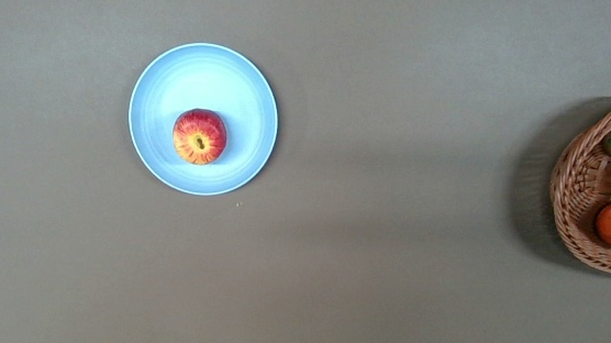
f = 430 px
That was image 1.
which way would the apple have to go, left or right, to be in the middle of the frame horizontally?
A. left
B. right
B.

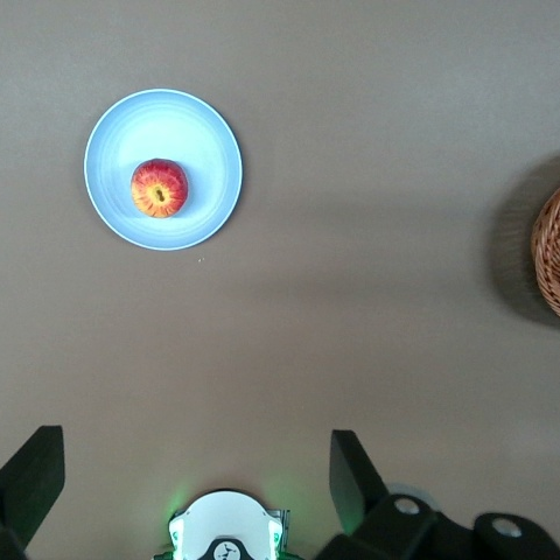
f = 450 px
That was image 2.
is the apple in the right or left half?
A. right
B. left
B.

